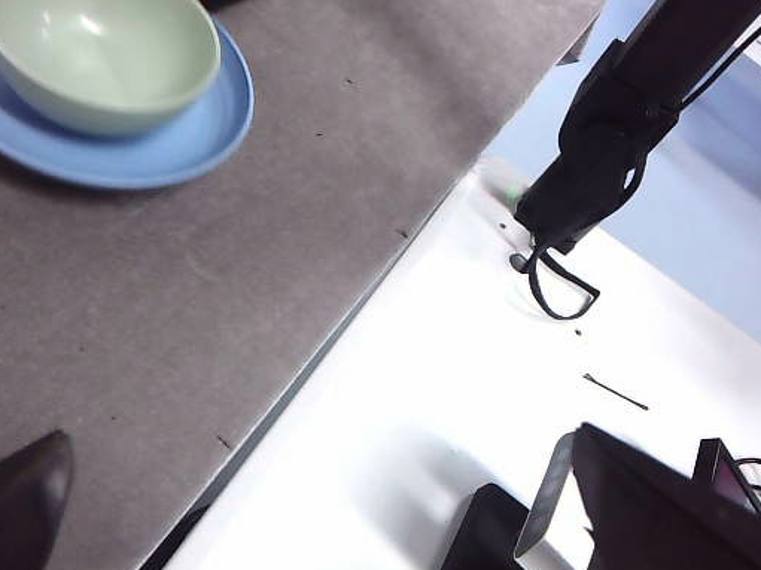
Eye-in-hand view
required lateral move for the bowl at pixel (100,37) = left
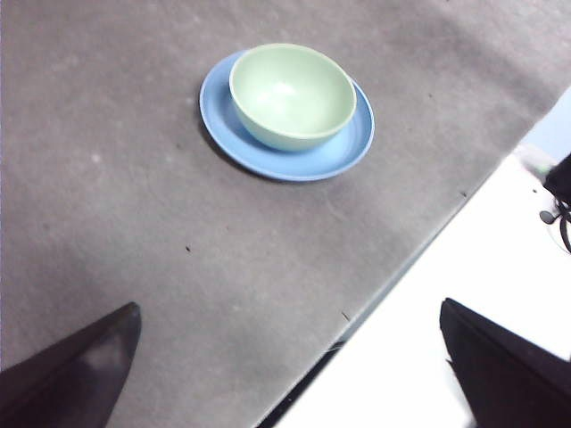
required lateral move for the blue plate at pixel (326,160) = right
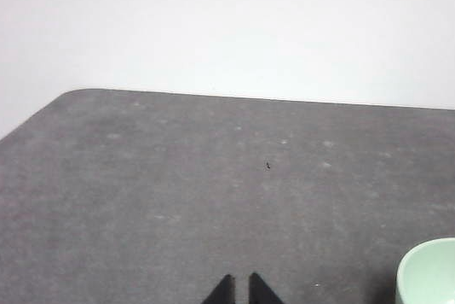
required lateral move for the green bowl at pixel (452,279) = right
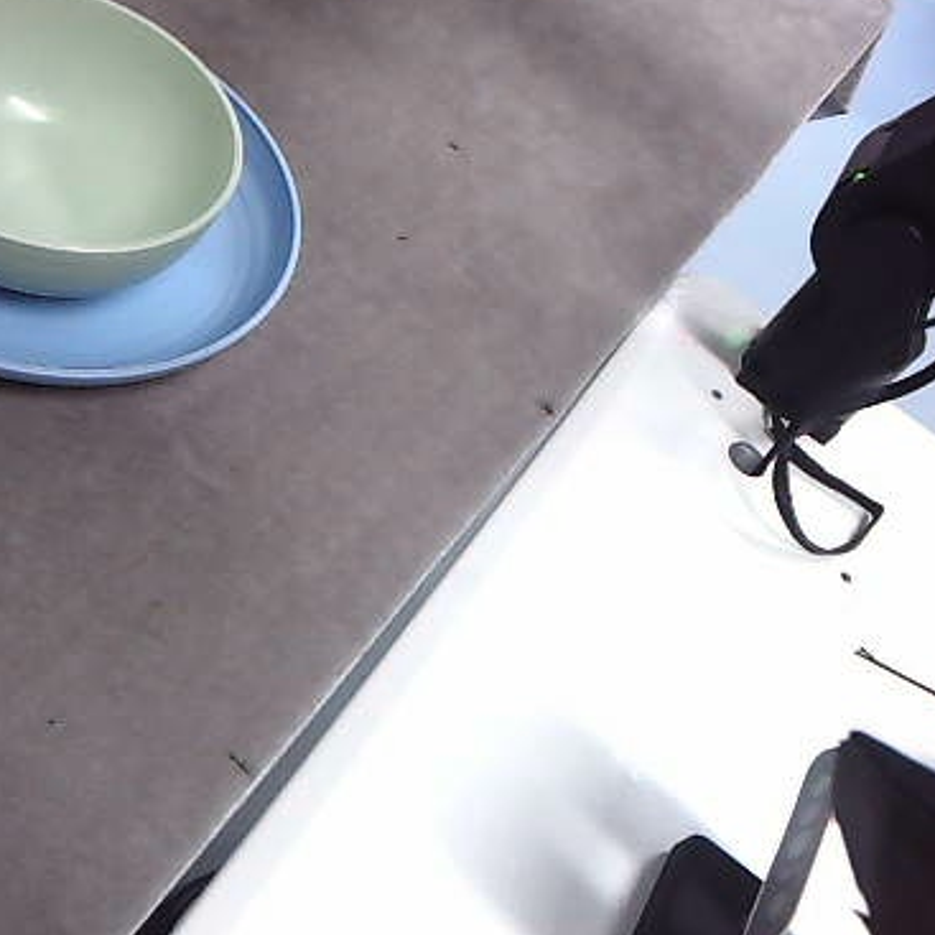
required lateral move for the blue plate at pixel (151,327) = left
